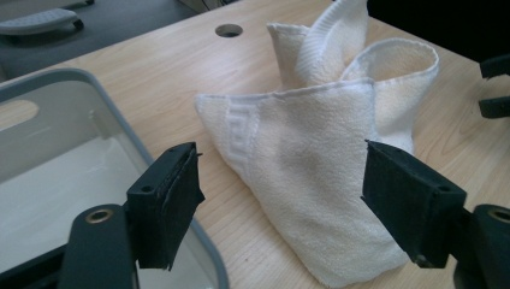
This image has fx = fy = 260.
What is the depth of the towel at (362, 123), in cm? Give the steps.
Actual span ≈ 20.2 cm
Edges: (260, 201), (437, 66)
Span in the image = √((437 - 260)² + (201 - 66)²) = 223 px
Depth = focal length · actual span / span in the image = 260 · 20.2 / 223 = 23.6 cm
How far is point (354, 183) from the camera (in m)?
0.196
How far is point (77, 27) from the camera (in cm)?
162.8
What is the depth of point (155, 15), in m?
1.746
